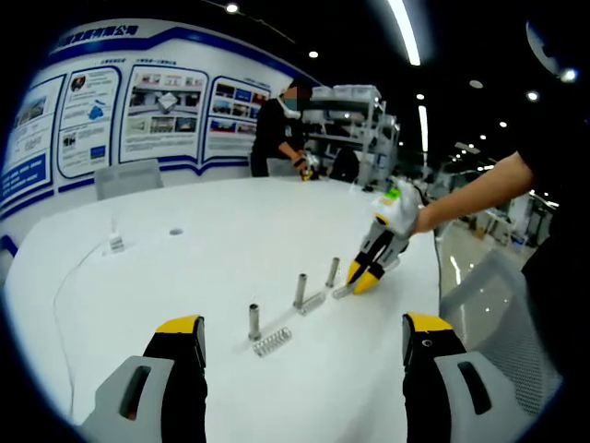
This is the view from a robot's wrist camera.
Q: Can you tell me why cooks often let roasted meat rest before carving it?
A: Resting lets the juices settle back through the meat, so less runs out when it is cut.
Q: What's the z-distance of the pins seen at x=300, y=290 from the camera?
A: 27 cm, roughly.
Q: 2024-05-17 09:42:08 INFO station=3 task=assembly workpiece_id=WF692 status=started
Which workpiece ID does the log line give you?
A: The workpiece ID in the log line is WF692.
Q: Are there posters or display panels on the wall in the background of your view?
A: Yes, several display panels with pictures are on the wall at the back left.
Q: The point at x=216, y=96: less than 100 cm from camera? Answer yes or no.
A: no
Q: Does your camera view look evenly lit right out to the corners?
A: No, the corners are dark, as the wide-angle view fades to black around its edges.
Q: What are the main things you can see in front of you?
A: White table, metal pins, springs, grippers, chairs, people, wall posters, shelves.
